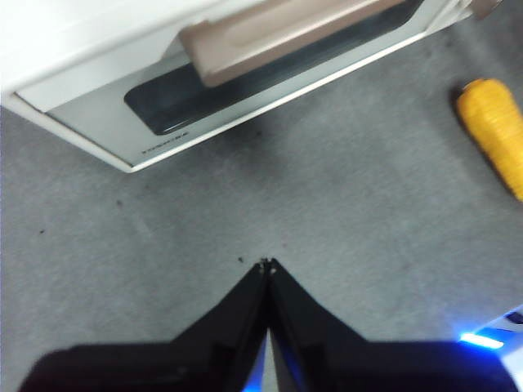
Suppose the right side of the image were blacked out. Would the door lettering near column 166, row 142 be hidden?
no
If this photo were rotated 180 degrees, would the door lettering near column 166, row 142 end up to the right or left of the corn near column 493, row 135?
right
Suppose the corn near column 493, row 135 stays put and the handle near column 286, row 37 is blown toward it. Would the handle near column 286, row 37 drift to the right in the photo?
yes
A helper must lay a rope straight from the camera to one object. Which requires the shortest rope, the handle near column 286, row 37 or the corn near column 493, row 135?
the handle
If the gripper ignored the item closer to the image's top edge, which of the handle near column 286, row 37 or the door lettering near column 166, row 142 would it pick?
the door lettering
First claim: the door lettering near column 166, row 142 is closer to the camera than the handle near column 286, row 37. Second claim: the handle near column 286, row 37 is closer to the camera than the door lettering near column 166, row 142. Which should be accepted, the first claim or the second claim?
the second claim
